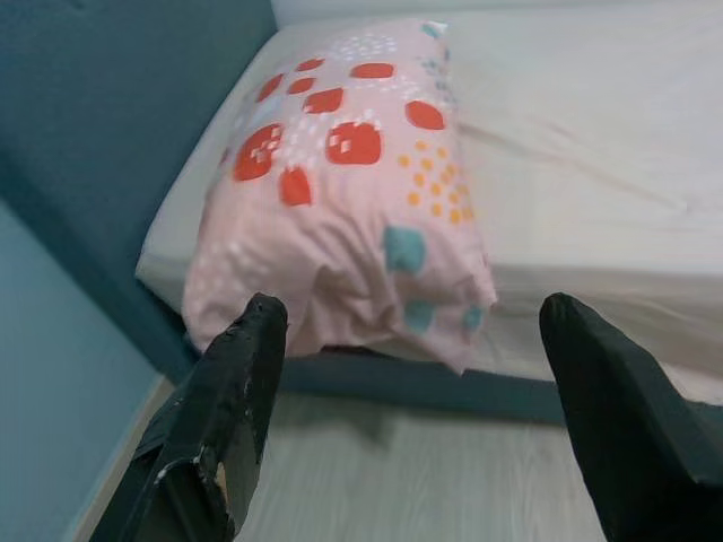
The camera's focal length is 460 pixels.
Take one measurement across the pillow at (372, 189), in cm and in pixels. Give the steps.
True size ≈ 29.3 cm
Edge pixels: (216, 177), (467, 197)
Size in pixels = √((467 - 216)² + (197 - 177)²) = 252 px
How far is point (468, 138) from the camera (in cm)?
74.1
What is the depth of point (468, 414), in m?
0.885
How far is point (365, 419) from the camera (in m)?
0.900
